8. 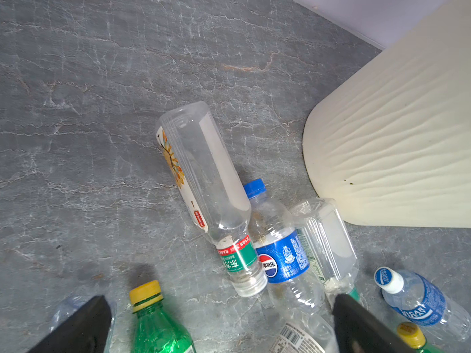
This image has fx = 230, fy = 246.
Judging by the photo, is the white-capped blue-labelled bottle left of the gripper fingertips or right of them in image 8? right
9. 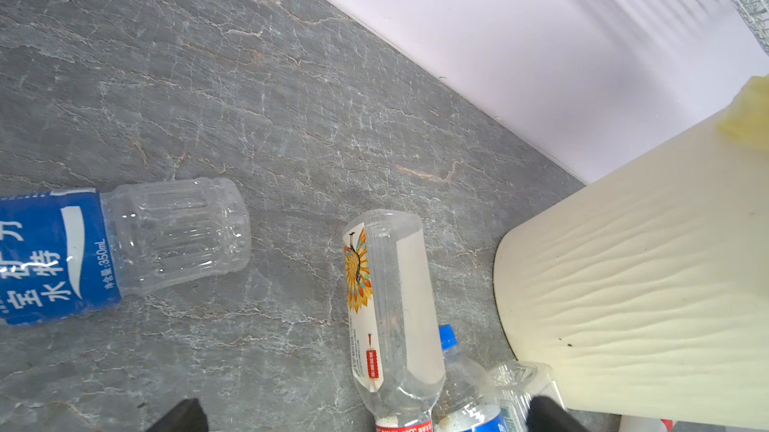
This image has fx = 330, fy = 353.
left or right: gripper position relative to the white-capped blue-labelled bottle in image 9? right
